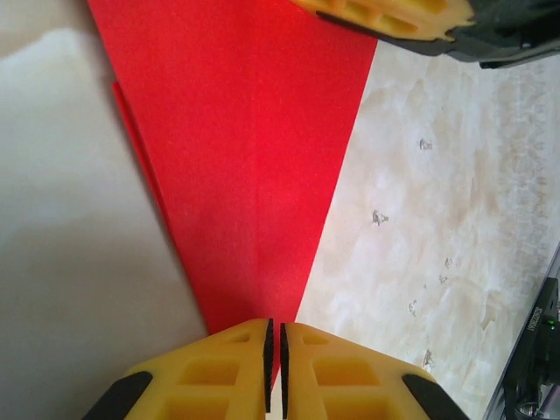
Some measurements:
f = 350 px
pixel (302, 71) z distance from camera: 0.103 m
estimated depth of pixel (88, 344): 0.068 m
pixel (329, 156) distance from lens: 0.114 m
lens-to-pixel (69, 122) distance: 0.064 m
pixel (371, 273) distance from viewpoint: 0.139 m
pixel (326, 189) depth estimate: 0.114 m
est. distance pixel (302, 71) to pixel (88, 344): 0.089 m
